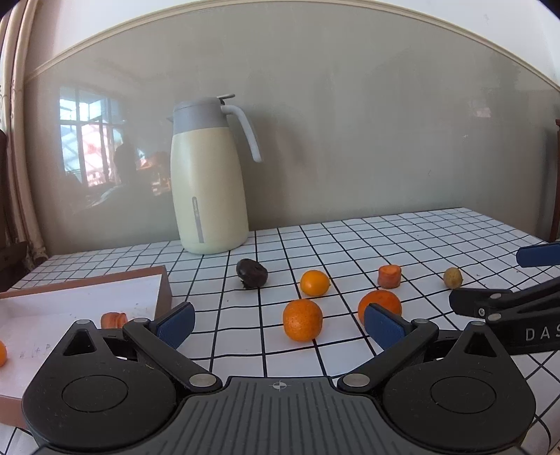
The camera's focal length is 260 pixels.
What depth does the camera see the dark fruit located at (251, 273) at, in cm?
32.0 centimetres
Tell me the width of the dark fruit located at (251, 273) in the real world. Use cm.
3.4 centimetres
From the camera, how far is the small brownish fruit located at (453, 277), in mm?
263 millimetres
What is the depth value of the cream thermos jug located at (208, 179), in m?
0.412 metres
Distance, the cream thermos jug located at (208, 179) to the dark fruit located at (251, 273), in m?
0.188 metres
